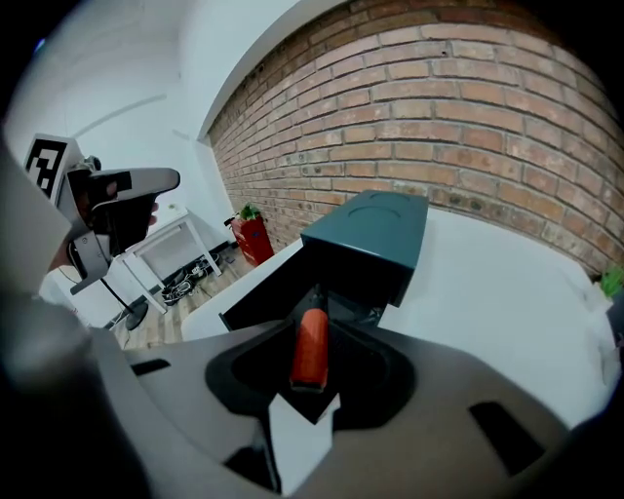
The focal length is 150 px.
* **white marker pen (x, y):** not in the image
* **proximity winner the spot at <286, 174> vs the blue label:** no blue label in this image
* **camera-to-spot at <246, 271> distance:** 1453 millimeters
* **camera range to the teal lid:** 169 millimeters
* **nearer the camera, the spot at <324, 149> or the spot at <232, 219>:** the spot at <324, 149>
